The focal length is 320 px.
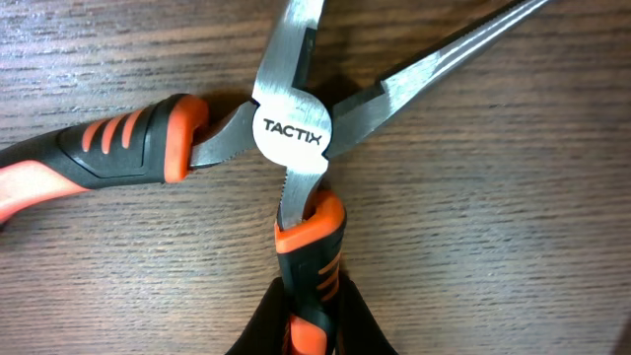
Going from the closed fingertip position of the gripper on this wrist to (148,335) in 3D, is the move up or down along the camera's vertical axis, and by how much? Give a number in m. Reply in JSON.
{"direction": "down", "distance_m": 0.019}

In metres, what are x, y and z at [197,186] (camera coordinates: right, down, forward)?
(-0.031, 0.003, 0.085)

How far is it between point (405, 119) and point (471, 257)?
0.151ft

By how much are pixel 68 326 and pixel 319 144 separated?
10.8 cm

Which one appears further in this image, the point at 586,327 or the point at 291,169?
the point at 586,327

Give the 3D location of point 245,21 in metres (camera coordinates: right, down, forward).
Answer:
(-0.015, -0.034, 0.070)

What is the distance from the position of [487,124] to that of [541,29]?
0.022 m

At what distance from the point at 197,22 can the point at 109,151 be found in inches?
1.32

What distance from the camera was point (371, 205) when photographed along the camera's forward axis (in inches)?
3.38

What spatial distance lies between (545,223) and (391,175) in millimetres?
46

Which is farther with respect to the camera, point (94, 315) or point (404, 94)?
point (94, 315)

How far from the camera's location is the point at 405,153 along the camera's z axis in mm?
80

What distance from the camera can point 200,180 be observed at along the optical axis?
8.4 centimetres

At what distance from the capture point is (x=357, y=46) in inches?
2.78

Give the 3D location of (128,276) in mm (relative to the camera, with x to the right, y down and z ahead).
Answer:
(-56, 31, 97)

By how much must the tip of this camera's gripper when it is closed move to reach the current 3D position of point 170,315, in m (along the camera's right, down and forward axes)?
(-0.046, 0.010, 0.008)

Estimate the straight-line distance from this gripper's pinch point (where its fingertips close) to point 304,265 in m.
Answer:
0.028

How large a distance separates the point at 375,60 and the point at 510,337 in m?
0.098

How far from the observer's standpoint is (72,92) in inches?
3.00

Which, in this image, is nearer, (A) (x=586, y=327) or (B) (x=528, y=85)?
(B) (x=528, y=85)

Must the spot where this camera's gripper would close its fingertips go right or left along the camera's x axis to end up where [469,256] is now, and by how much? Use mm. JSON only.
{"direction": "right", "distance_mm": 45}

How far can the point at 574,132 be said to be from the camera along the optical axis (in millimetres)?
77

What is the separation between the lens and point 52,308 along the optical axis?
103 millimetres

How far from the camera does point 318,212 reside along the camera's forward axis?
0.071m

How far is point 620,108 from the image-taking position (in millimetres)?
75
